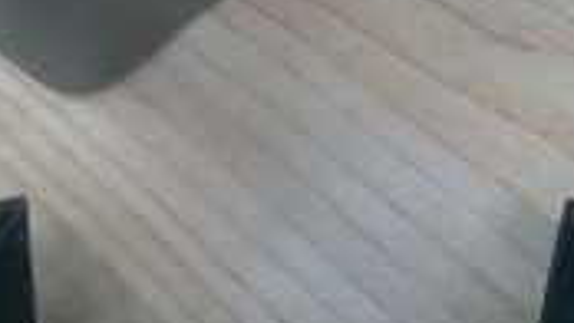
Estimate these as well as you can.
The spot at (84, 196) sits 15.1 cm from the camera.
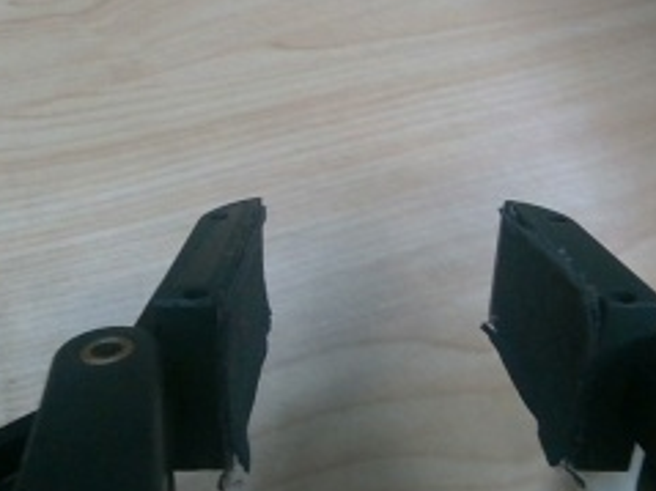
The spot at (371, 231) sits 15.6 cm from the camera.
